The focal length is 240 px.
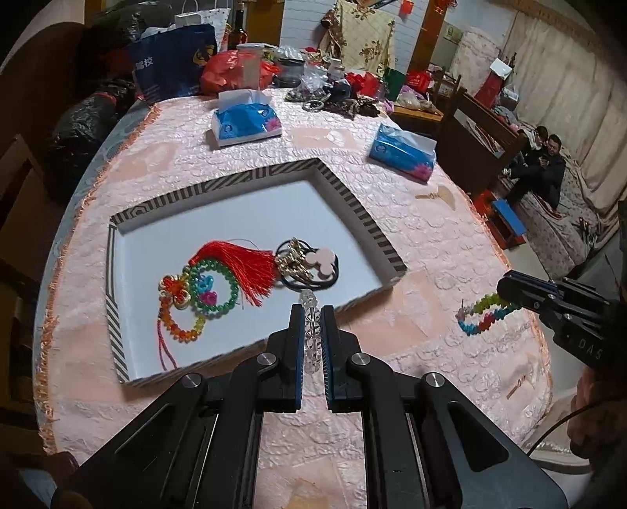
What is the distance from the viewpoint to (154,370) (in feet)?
0.63

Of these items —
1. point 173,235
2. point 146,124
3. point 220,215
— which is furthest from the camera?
point 146,124

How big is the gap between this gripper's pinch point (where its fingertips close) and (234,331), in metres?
0.14

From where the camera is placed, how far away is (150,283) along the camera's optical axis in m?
0.24

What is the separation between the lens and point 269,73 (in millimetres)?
584

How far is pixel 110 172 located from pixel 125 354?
0.39 meters

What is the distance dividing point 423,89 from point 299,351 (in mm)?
3477

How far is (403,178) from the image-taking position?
429 millimetres

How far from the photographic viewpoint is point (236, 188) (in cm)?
33.4

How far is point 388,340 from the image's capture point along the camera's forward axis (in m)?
0.25

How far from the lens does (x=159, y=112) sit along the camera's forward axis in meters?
0.50

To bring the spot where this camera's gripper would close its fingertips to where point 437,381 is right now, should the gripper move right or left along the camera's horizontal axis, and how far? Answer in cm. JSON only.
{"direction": "right", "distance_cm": 4.2}

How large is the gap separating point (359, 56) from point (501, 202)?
2.22 m

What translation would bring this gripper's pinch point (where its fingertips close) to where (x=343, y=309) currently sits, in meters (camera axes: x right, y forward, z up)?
(0.034, 0.109, -0.019)

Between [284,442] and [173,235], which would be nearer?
[284,442]

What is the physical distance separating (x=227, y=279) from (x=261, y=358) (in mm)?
201

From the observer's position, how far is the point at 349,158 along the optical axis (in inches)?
17.31

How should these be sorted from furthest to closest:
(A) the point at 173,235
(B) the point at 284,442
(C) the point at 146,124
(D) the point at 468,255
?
(C) the point at 146,124 → (D) the point at 468,255 → (A) the point at 173,235 → (B) the point at 284,442

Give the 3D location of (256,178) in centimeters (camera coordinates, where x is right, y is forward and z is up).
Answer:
(-8.0, 33.8, 11.5)

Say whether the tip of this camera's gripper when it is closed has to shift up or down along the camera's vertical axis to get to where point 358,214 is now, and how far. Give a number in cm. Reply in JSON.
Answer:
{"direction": "up", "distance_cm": 9.2}

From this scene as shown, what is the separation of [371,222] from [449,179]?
0.33 meters

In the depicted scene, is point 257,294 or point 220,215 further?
point 220,215

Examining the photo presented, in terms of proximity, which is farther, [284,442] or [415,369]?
[415,369]

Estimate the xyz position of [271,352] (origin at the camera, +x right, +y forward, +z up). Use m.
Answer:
(-0.015, 0.087, -0.037)

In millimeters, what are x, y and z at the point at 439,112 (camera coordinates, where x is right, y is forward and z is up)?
(1323, 1881, 1469)

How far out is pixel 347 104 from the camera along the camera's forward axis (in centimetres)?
56.3

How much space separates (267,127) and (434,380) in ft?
1.59
